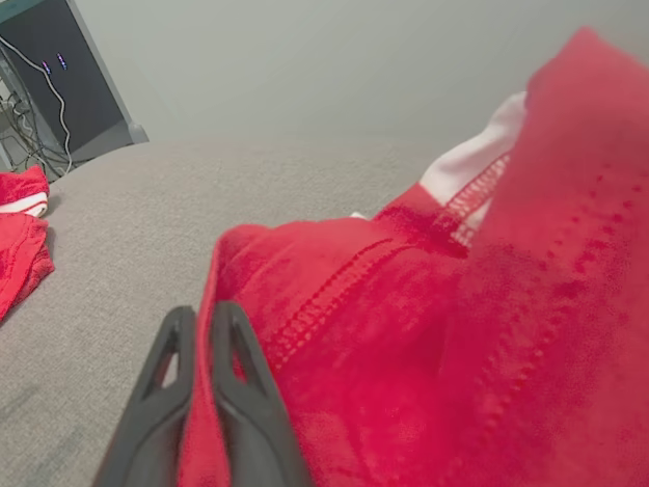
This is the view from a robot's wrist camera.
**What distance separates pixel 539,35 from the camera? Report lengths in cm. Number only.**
54.7

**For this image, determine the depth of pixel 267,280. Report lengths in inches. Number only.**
4.6

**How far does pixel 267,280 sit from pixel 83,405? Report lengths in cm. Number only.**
13.6

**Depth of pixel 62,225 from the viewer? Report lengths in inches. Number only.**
14.5

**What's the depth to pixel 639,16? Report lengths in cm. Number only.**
50.0

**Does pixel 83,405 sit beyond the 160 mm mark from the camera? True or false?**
True

